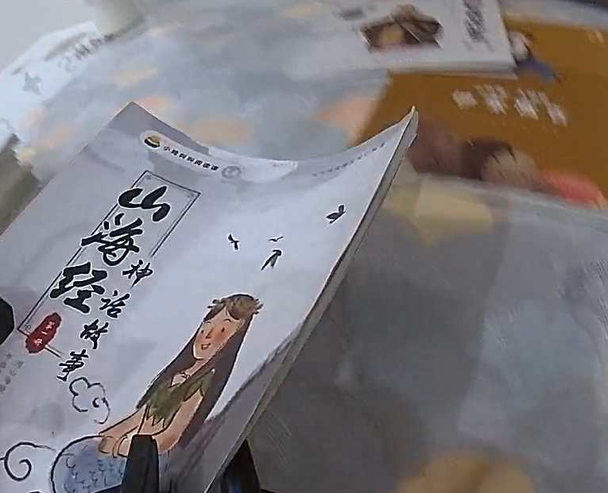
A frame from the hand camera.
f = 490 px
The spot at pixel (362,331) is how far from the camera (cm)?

In camera coordinates, the spot at pixel (362,331) has a depth of 19.7 cm.

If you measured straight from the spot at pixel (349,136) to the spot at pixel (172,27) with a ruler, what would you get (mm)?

The spot at pixel (172,27) lies at a distance from the spot at pixel (349,136) of about 372 mm.

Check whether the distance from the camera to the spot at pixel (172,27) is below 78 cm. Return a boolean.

True

